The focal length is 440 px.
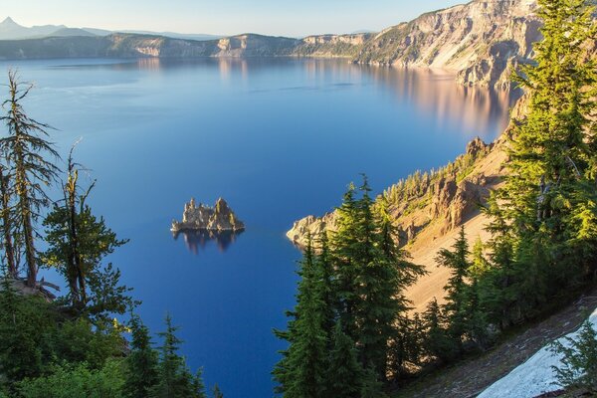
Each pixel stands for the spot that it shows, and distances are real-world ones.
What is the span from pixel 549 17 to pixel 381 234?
43.8 feet

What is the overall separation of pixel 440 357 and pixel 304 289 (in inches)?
408

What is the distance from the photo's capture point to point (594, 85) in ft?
69.2

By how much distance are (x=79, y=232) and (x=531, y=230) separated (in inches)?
942

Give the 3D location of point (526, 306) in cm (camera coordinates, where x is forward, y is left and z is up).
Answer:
(2216, -1147, -542)

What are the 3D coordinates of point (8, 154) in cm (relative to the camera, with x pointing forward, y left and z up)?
(2245, 1476, 225)

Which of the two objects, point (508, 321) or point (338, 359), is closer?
point (338, 359)

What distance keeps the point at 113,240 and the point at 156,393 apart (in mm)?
12184

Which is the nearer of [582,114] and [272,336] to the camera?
[582,114]

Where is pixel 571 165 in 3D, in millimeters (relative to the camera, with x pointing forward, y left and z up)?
(21906, -13559, 1655)

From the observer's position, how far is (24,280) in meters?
27.1

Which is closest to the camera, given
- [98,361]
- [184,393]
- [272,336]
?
[184,393]

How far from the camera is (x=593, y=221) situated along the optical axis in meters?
19.5

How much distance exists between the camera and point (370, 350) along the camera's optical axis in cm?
2219

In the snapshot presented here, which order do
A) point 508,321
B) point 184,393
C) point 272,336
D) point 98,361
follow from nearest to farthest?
point 184,393
point 98,361
point 508,321
point 272,336

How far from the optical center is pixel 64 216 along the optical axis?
23.1 m

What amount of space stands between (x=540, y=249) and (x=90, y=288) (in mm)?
23231

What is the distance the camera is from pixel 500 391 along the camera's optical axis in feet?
44.5

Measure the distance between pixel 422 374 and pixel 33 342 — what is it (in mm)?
19111

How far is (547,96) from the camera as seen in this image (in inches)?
869

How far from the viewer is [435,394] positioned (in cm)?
1934

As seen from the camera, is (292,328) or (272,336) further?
(272,336)

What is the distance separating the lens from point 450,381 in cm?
2022
